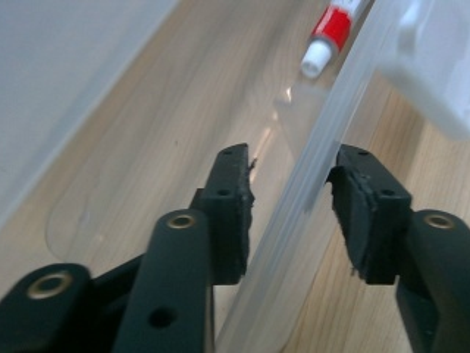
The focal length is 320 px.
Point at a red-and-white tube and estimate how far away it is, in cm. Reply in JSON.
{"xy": [329, 25], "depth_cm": 19.2}
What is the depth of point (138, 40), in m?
0.262
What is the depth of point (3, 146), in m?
0.247
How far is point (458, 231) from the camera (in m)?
0.070
